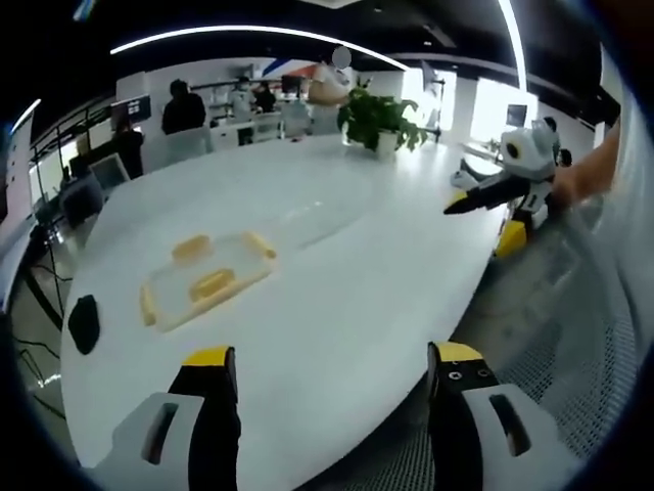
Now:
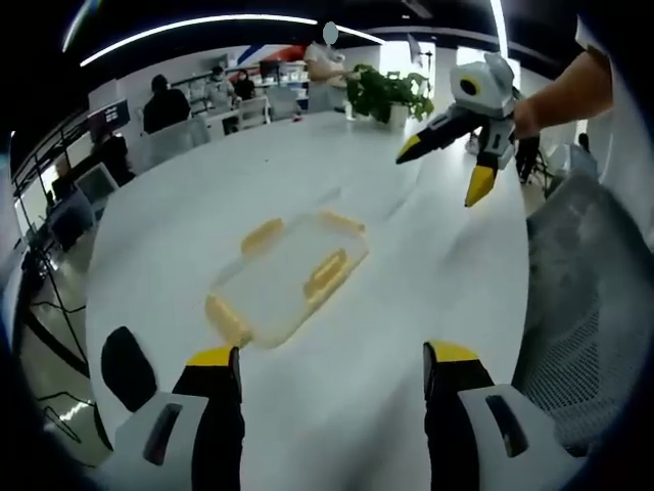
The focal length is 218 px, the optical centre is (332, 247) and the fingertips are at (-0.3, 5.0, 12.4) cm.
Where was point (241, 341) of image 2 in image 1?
[149, 321]
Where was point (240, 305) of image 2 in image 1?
[160, 297]
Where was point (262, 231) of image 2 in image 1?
[189, 245]
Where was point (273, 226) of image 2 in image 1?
[199, 242]
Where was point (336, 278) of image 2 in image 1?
[223, 291]
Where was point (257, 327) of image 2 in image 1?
[162, 315]
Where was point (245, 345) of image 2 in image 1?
[152, 325]
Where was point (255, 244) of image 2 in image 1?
[185, 254]
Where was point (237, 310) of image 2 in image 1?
[156, 300]
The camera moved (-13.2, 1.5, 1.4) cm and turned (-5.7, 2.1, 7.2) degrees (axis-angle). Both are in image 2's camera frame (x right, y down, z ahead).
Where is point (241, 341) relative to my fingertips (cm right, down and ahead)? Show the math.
In image 1: (149, 321)
Lens distortion: too large to triangulate
Depth by eye ≈ 16.3 cm
Right of the camera ≈ -7.8 cm
Down from the camera ≈ 8.1 cm
Offset = (right, down, depth) − fingertips = (-7.8, 8.1, 16.3) − (-0.3, 5.0, 12.4) = (-7.5, 3.1, 3.9) cm
Would the fingertips close on that exact spot? no
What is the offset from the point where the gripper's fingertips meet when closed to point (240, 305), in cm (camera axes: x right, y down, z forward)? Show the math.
In image 1: (160, 297)
Lens distortion: too large to triangulate
Depth by eye ≈ 19.9 cm
Right of the camera ≈ -9.2 cm
Down from the camera ≈ 5.8 cm
Offset = (right, down, depth) − fingertips = (-9.2, 5.8, 19.9) − (-0.3, 5.0, 12.4) = (-8.9, 0.8, 7.5) cm
Would the fingertips close on that exact spot? no
